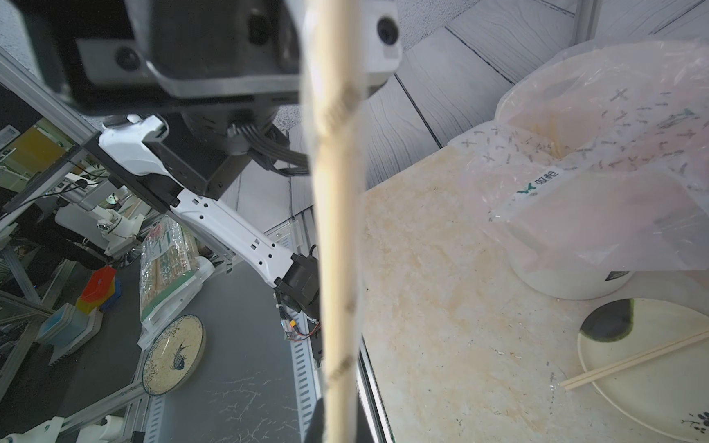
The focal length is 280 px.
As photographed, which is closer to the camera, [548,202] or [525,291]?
[548,202]

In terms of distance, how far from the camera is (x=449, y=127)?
736 millimetres

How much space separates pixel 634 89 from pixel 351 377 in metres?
0.400

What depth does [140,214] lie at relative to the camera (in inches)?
40.94

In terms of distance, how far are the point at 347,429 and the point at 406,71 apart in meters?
0.662

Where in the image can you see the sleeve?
(333, 111)

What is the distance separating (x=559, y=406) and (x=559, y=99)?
1.140ft

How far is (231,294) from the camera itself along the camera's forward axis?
66.8 centimetres

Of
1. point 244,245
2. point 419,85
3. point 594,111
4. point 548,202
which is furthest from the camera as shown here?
point 419,85

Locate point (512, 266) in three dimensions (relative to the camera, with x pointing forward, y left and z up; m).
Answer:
(0.464, -0.258, -0.072)

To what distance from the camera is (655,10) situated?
0.567m

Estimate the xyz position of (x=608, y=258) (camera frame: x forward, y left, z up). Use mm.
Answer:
(280, -246, -35)

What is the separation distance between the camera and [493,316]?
0.430m

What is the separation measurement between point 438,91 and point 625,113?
1.390 ft

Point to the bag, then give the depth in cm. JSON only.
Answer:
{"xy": [544, 183], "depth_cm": 26.4}

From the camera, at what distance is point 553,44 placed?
674 mm

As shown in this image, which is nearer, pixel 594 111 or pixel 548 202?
pixel 548 202

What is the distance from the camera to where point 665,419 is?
0.300 metres

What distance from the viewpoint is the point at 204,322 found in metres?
0.648
